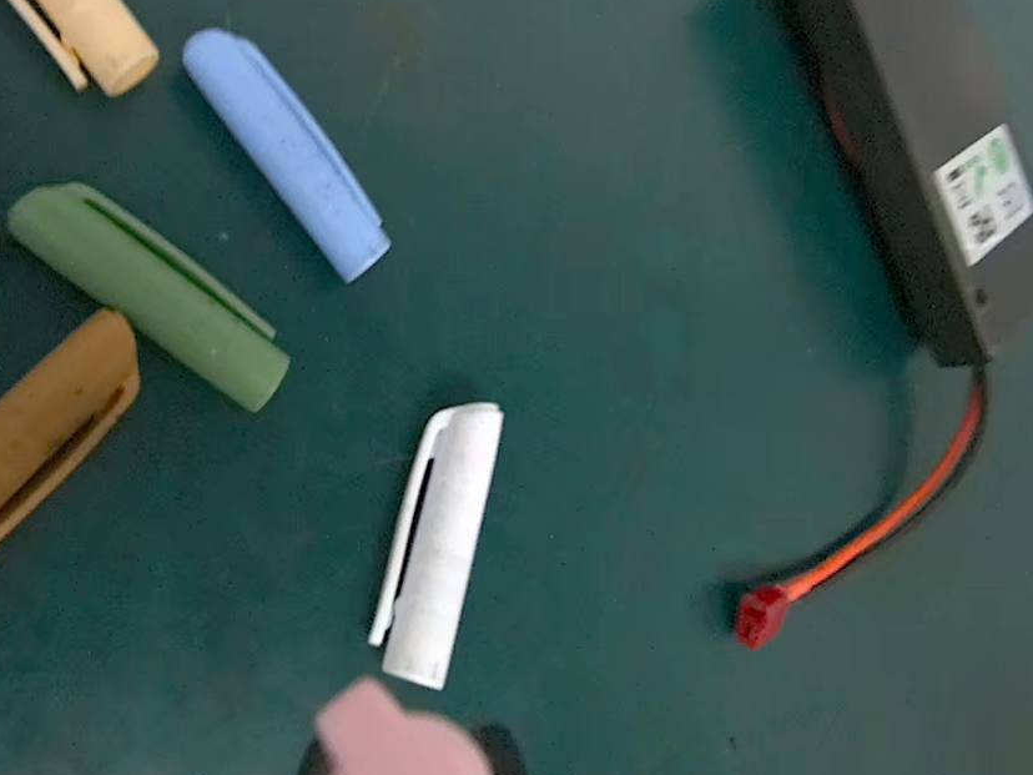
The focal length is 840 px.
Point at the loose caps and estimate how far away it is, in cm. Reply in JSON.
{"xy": [141, 295], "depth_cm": 16.1}
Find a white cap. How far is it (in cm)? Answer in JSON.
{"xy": [439, 539], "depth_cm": 17.9}
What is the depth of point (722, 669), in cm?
22.2
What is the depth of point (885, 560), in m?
0.260
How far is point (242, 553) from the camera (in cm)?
17.1
